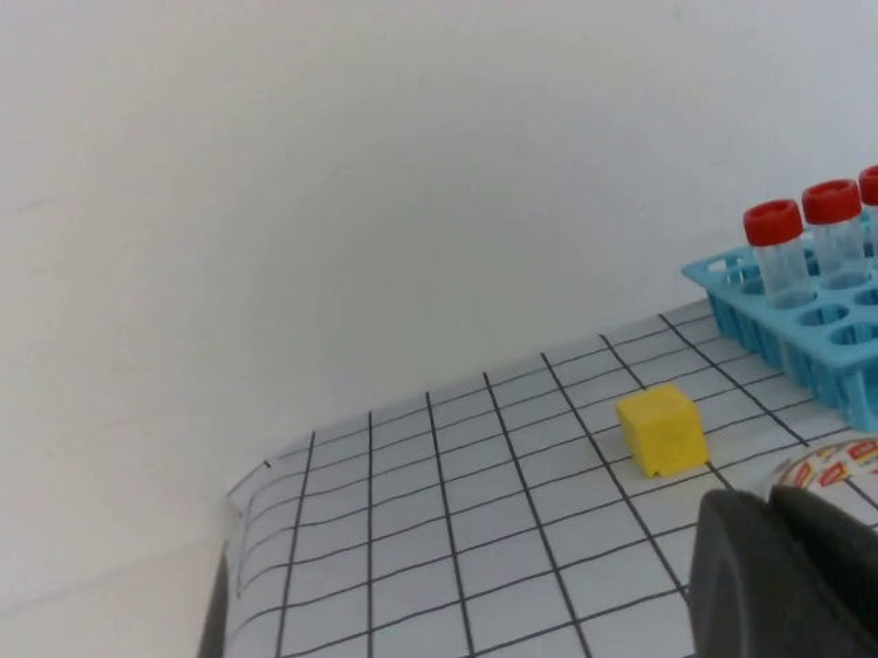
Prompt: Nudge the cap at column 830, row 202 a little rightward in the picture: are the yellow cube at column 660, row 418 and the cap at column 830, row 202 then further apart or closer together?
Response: Further apart

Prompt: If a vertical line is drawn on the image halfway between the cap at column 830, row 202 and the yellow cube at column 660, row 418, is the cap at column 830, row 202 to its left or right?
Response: Right

